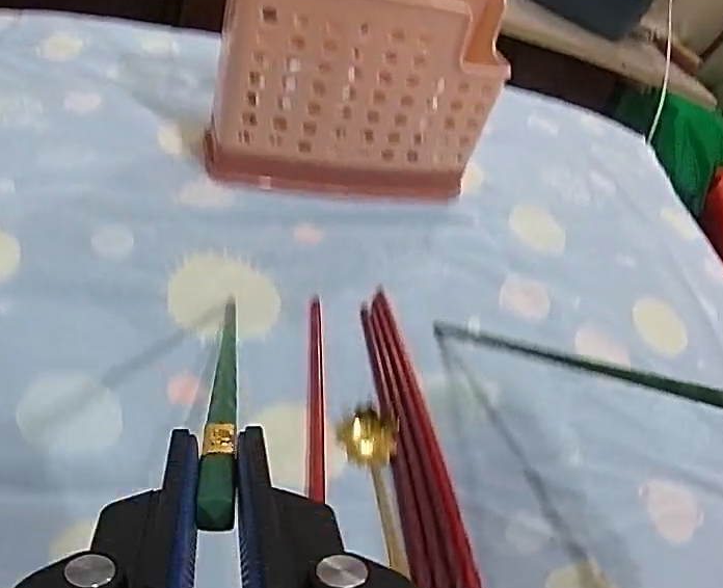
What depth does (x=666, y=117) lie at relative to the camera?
3.315 ft

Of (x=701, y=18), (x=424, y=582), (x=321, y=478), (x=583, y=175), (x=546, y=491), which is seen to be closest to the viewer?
(x=424, y=582)

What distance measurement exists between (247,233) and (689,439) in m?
0.315

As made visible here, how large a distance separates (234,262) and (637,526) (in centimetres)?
27.5

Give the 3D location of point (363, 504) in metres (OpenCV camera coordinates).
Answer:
(0.003, 0.095, 0.281)

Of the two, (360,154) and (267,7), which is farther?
(360,154)

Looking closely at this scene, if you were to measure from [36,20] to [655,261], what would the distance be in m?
0.583

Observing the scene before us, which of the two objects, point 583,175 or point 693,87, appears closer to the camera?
point 583,175

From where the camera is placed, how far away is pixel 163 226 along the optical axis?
1.180 ft

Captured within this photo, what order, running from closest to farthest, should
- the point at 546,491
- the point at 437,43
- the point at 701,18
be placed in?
the point at 546,491 → the point at 437,43 → the point at 701,18

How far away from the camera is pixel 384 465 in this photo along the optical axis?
29.8cm

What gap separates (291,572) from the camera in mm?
81

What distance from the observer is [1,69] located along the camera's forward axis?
0.425m

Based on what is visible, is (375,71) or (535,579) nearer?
(535,579)

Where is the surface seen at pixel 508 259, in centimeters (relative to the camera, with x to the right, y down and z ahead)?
(10.3, -2.3, 43.7)

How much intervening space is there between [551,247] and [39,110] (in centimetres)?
38.8

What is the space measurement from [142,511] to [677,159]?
1158 millimetres

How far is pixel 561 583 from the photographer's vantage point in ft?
0.917

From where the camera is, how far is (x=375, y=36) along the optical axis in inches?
13.79

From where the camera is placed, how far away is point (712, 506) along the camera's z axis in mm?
340

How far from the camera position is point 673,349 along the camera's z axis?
0.429m

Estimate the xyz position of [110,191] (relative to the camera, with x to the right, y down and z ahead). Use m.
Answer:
(-0.152, -0.063, 0.366)

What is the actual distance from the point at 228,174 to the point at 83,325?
0.155 m
